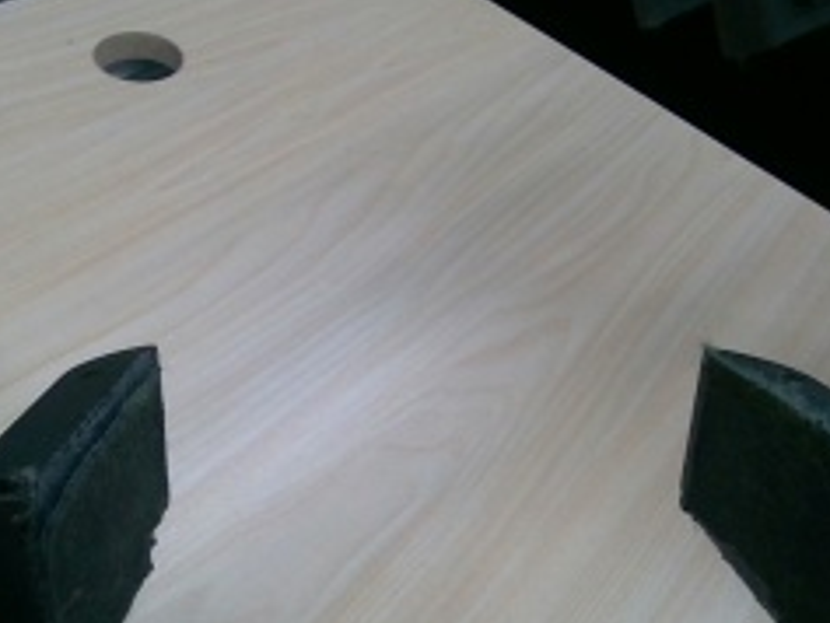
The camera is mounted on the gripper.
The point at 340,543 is 0mm above the table.
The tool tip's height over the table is 174mm.
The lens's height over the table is 266mm.
